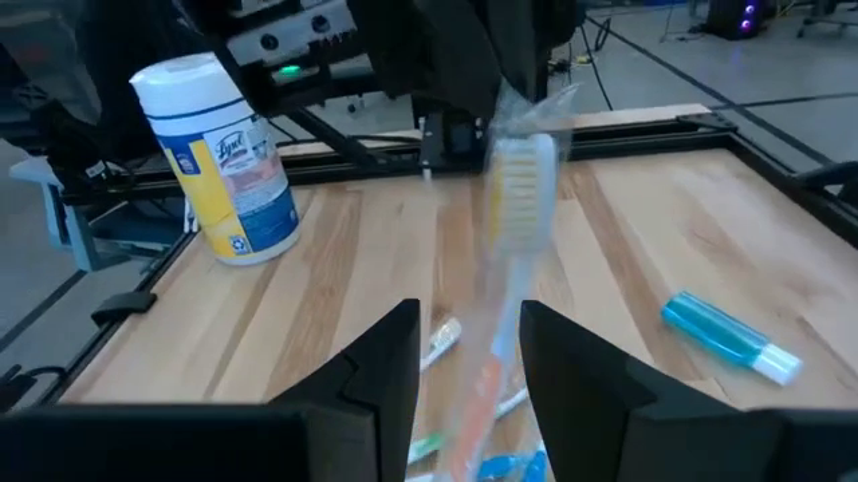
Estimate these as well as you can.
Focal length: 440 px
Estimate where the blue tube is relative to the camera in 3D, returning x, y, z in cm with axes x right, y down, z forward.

(22.5, 7.2, 32.2)

